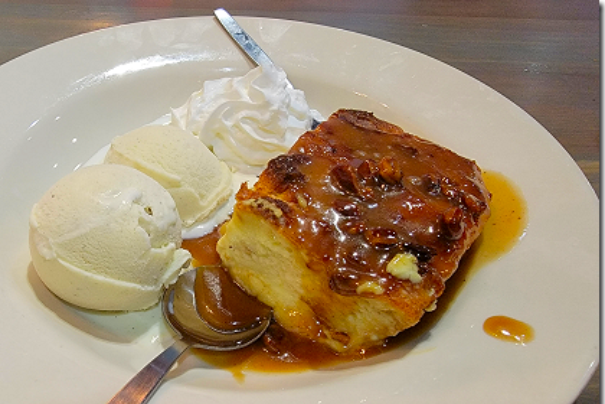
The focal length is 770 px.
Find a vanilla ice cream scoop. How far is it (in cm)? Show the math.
Position in the image: (107, 238)
Edge pixels: (30, 217), (187, 261)
Span in pixels = √((187 - 30)² + (261 - 217)²) = 163 px
Physical span ≈ 6.2 cm
Distance = focal length · physical span / span in pixels = 770 · 6.2 / 163 = 29.3 cm
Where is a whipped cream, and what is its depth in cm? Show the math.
Position in the image: (247, 117)
Edge pixels: (172, 123), (319, 114)
Span in pixels = √((319 - 172)² + (123 - 114)²) = 147 px
Physical span ≈ 7.1 cm
Distance = focal length · physical span / span in pixels = 770 · 7.1 / 147 = 37.2 cm
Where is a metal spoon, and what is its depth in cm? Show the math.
Position in the image: (249, 46)
Edge pixels: (216, 9), (319, 124)
Span in pixels = √((319 - 216)² + (124 - 9)²) = 154 px
Physical span ≈ 8.0 cm
Distance = focal length · physical span / span in pixels = 770 · 8.0 / 154 = 40.0 cm
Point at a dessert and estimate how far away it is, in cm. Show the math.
Position in the image: (353, 231)
Edge pixels: (238, 283), (480, 173)
Span in pixels = √((480 - 238)² + (283 - 173)²) = 266 px
Physical span ≈ 10.0 cm
Distance = focal length · physical span / span in pixels = 770 · 10.0 / 266 = 28.9 cm
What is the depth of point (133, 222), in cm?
29.3
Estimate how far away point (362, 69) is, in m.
0.386
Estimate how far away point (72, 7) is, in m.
0.471
